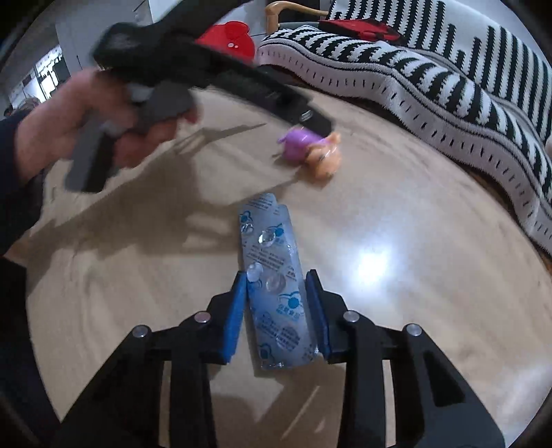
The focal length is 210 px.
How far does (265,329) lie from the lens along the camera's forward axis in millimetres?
98

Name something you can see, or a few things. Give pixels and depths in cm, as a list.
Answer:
- table (414,276): 12.2 cm
- blister pack (276,293): 10.5 cm

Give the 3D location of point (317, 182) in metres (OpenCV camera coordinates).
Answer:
(0.034, -0.036, 0.171)

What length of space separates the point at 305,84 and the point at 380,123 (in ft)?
1.903

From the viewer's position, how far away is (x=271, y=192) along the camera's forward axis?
168 millimetres

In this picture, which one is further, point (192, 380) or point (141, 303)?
point (141, 303)

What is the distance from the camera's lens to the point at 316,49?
0.529m

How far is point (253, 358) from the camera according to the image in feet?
0.342

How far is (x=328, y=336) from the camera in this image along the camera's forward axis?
0.067m

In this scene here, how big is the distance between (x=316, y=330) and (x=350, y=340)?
2.1cm

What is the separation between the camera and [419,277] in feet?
0.398

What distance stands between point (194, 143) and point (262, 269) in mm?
177

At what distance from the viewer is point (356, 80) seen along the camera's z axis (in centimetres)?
50.6

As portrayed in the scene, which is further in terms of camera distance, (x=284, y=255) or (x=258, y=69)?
(x=284, y=255)

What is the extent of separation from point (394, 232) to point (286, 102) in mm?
118

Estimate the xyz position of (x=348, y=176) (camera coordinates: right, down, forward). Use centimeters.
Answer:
(6.3, -4.3, 17.3)

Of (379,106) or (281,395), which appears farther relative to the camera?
(379,106)

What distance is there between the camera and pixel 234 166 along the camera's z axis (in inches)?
7.41
